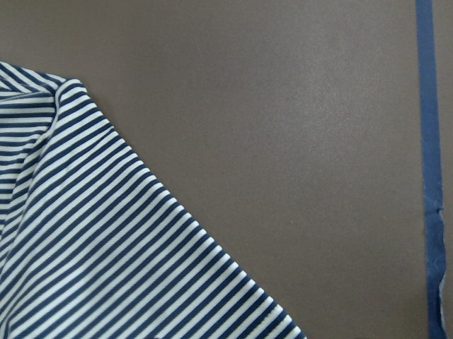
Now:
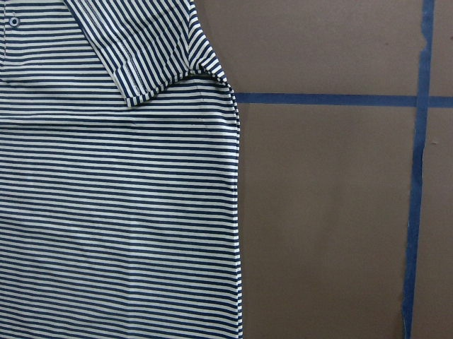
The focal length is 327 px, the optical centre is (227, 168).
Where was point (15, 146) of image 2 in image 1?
out of view
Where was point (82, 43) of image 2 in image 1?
out of view
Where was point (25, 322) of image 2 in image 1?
out of view
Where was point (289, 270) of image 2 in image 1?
out of view
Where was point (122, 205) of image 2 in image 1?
out of view
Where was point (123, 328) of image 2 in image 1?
out of view
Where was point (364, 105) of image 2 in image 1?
out of view
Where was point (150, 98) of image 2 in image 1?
out of view
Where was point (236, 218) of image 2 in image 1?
out of view
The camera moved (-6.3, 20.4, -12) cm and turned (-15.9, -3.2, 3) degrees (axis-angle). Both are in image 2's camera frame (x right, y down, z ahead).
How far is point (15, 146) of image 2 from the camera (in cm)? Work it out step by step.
In image 1: out of view, so can't triangulate
Depth ≈ 34.8 cm
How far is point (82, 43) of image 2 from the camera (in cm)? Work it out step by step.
In image 1: out of view, so can't triangulate
Depth ≈ 33.4 cm
